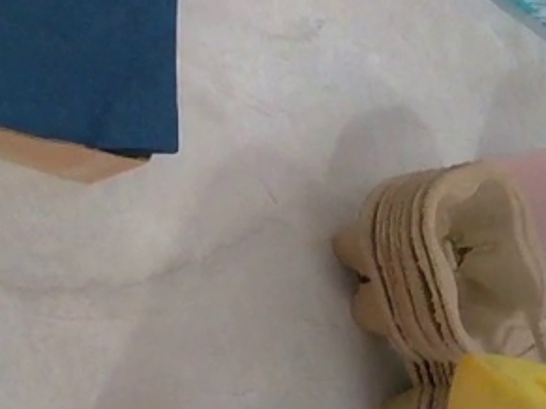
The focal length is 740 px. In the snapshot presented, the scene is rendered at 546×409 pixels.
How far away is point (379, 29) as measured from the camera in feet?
1.82

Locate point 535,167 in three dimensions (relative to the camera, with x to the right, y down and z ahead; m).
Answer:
(0.184, -0.028, 0.554)

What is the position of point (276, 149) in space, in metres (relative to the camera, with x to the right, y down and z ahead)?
(0.002, -0.035, 0.465)

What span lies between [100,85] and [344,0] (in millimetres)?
260

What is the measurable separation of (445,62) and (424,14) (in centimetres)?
4.2

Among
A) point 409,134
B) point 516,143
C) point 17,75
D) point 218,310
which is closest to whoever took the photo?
point 17,75

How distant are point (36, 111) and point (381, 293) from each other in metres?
0.22

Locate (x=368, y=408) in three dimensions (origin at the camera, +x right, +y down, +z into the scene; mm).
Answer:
(57, 124, 484)

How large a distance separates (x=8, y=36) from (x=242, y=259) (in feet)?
0.62

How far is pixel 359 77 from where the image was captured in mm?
530

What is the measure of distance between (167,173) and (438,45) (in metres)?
0.29

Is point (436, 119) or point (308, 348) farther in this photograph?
point (436, 119)

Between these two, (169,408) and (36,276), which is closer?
(36,276)

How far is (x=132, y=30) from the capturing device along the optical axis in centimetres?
34.6

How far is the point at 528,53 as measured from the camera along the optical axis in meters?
0.69

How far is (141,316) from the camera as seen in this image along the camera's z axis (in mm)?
384

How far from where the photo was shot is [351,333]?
0.48 metres

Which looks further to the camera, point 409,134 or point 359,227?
point 409,134

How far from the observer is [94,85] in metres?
0.33

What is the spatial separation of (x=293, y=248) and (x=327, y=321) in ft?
0.16

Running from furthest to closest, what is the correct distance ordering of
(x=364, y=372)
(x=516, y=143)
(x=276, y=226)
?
(x=516, y=143) > (x=364, y=372) > (x=276, y=226)

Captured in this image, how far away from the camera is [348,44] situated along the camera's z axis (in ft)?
1.73

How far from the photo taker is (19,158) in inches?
13.14
